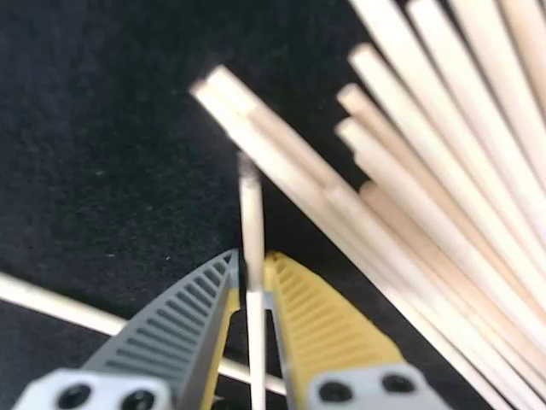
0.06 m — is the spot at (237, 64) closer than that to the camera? No.
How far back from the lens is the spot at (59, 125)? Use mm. About 103 mm.
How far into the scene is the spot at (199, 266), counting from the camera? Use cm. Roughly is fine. About 13 cm.
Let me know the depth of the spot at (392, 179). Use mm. About 103 mm.
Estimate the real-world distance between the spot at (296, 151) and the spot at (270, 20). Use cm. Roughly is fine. About 3 cm.
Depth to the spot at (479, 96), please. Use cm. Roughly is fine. About 9 cm.
